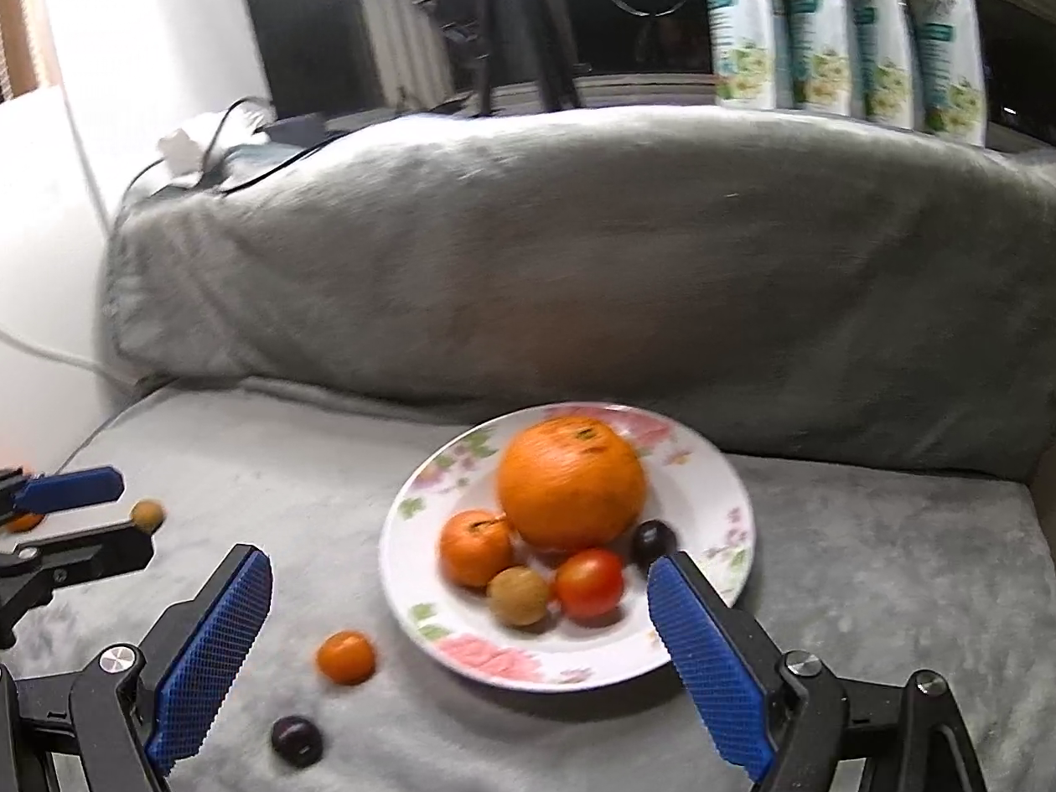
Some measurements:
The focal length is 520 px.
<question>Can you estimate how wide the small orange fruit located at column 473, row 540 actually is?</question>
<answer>3.5 cm.</answer>
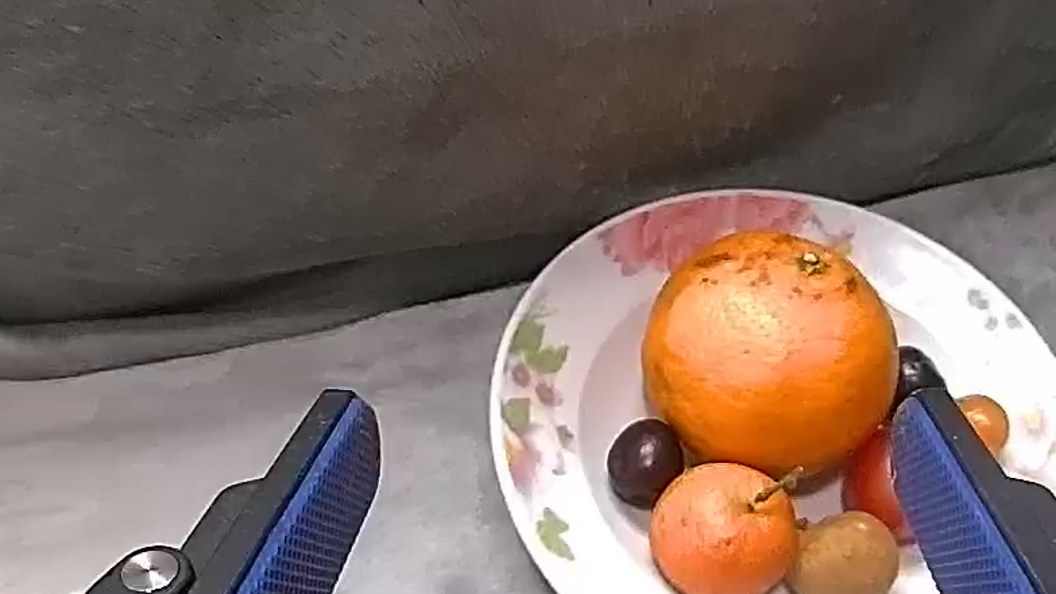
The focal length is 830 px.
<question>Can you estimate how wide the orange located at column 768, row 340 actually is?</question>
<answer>6.9 cm.</answer>
